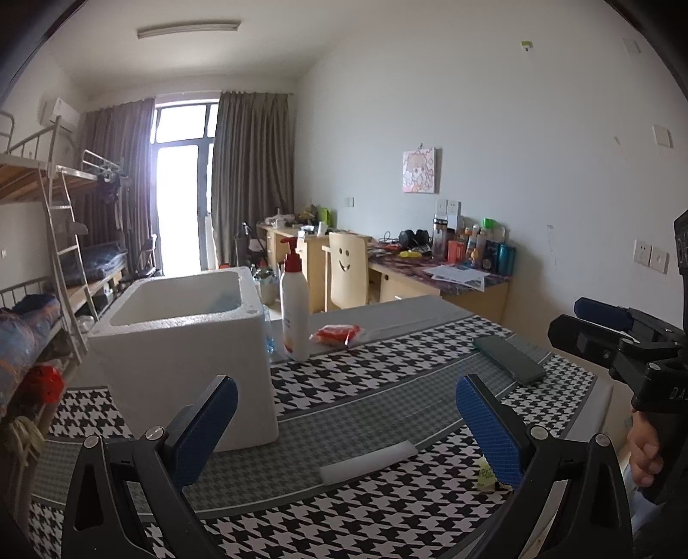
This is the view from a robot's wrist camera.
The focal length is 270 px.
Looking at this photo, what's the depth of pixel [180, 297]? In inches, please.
12.0 in
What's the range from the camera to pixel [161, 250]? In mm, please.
3045 mm
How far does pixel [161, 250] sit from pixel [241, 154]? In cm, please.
176.3 cm
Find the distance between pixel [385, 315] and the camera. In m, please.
0.614 m
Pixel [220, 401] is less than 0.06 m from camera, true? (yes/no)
no
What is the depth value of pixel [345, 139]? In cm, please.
222.0 cm
